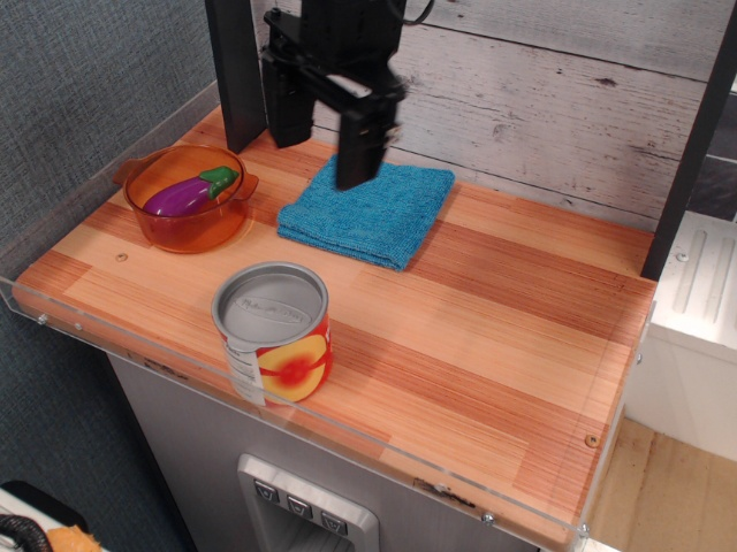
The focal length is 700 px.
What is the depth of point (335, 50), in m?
0.335
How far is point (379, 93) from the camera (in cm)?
32.8
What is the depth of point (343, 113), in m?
0.343
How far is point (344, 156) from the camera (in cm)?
35.5
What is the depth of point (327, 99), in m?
0.362
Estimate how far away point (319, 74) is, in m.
0.370
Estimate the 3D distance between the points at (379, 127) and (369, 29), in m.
0.048
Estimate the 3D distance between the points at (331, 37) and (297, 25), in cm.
4.5
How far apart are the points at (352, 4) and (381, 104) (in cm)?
4.7
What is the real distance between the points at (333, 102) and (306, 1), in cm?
5.1
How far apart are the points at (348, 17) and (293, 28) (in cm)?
4.9
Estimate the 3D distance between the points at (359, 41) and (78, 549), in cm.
25.2
